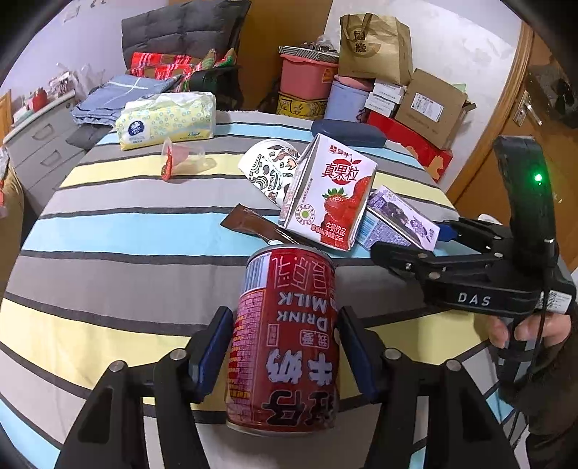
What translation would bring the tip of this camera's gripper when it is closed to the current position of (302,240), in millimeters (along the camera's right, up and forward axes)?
(11, 43, 19)

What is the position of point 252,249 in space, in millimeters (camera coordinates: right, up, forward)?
(-24, 2, 157)

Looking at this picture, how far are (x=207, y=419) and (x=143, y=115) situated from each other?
0.30m

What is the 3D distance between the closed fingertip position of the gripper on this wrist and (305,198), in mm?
70

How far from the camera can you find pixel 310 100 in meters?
0.81

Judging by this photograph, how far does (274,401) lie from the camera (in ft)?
0.22

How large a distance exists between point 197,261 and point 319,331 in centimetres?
9.6

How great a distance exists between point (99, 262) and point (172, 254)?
0.06m

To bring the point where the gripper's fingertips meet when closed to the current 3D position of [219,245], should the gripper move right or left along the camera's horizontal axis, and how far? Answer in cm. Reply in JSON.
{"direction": "left", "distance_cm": 4.8}

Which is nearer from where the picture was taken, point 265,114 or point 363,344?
point 363,344

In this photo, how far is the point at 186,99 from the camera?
207 millimetres

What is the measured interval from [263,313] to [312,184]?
0.288 ft

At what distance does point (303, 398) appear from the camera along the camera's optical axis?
6.9cm

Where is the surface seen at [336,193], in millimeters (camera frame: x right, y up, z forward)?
(33, 39, 142)

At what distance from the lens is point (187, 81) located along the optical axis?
0.39 metres

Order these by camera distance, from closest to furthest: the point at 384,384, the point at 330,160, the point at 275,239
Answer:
the point at 384,384 < the point at 330,160 < the point at 275,239

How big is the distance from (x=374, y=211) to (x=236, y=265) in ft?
0.36

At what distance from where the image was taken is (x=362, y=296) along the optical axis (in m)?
0.15

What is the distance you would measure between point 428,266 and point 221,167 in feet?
0.68

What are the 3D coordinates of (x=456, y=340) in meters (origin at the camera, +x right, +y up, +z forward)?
(0.145, -0.075, 0.137)

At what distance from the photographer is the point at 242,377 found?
0.252 feet

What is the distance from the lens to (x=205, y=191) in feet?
0.61

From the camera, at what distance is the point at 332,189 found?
0.460 feet

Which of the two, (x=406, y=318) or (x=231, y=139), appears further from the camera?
(x=231, y=139)

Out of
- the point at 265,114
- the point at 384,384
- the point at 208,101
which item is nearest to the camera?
the point at 384,384

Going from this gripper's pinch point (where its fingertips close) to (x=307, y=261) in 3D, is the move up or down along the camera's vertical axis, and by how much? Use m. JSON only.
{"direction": "up", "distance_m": 0.031}

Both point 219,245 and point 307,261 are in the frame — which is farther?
point 219,245
